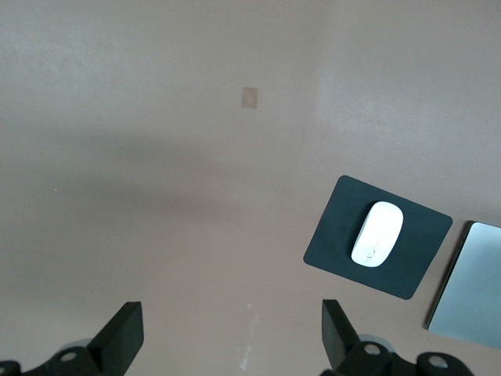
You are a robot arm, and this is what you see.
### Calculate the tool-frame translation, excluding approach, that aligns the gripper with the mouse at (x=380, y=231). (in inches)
right 8.2 inches, down 1.1 inches

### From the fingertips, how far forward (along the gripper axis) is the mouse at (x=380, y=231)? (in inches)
12.2 inches

